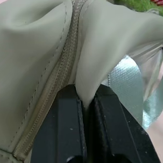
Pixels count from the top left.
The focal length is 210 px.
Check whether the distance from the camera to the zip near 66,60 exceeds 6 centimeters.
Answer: Yes.
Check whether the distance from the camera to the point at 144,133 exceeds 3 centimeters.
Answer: Yes.
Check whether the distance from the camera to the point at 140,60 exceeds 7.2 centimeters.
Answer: Yes.
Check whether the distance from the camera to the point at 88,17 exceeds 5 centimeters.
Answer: Yes.
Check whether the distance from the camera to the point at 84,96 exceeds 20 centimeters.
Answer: No.
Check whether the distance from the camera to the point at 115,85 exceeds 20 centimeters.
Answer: No.
